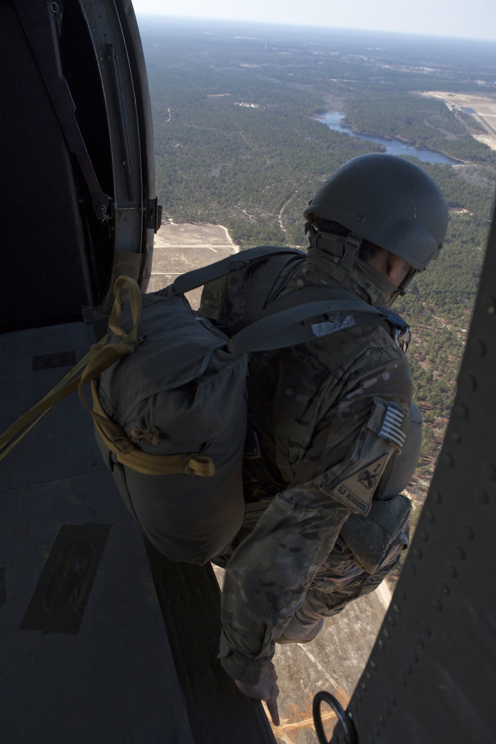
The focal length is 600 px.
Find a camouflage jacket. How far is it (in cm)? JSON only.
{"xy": [305, 457], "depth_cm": 115.0}
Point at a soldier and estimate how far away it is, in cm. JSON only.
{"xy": [330, 422], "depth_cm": 112.8}
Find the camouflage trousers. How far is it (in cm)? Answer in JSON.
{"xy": [345, 581], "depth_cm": 145.5}
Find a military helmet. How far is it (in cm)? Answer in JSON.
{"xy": [387, 206], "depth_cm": 128.5}
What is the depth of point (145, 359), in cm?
103.8
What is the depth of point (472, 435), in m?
0.628
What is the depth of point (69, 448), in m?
1.624
